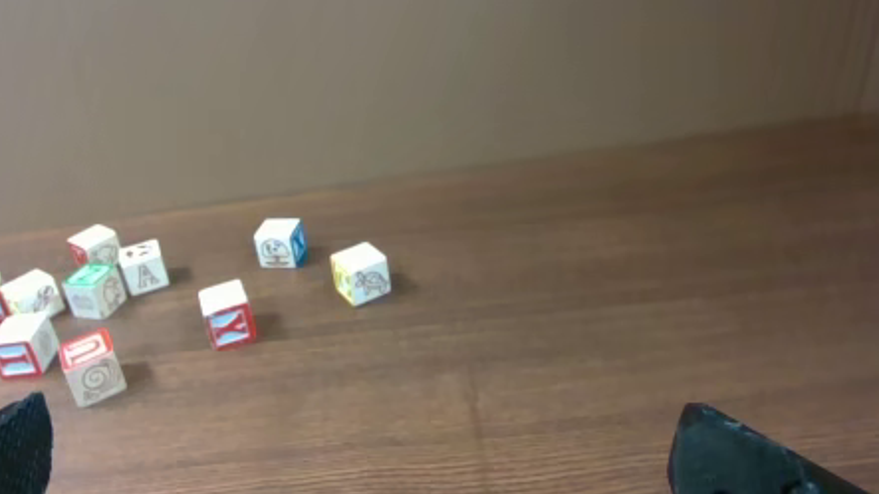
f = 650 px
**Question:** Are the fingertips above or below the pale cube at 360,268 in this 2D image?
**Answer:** Below.

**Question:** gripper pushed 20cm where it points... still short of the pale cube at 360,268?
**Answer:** Yes.

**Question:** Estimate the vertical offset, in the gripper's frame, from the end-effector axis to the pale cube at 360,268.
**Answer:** Down 15.9cm.

